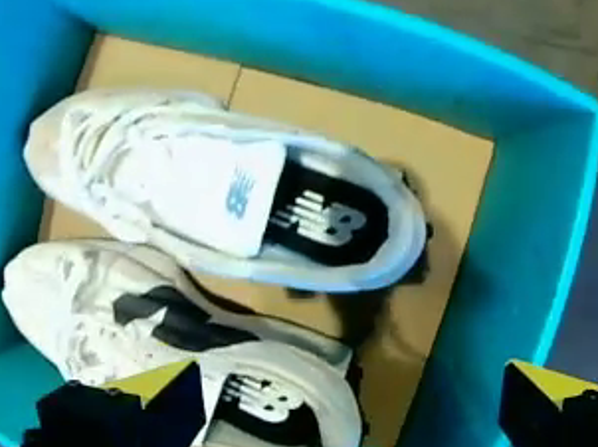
distance between the black insole at (333, 222) and the shoe at (250, 198): 7.7 centimeters
depth reading for the black insole at (333, 222): 27.0 centimeters
grip width for the shoe at (250, 198): 8.4 centimeters
